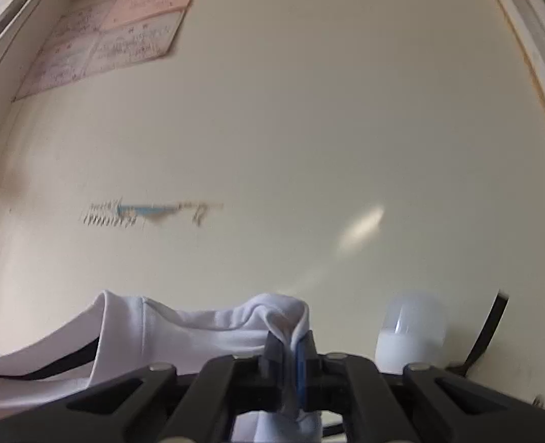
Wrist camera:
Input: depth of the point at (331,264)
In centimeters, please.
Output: 53.3 centimeters.
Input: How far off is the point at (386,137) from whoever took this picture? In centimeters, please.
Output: 59.0 centimeters.
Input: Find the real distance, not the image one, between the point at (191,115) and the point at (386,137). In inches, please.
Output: 14.2 inches.
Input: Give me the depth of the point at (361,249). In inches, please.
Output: 20.9 inches.
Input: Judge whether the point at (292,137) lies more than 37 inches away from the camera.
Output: No.
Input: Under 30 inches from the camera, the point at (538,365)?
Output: Yes.
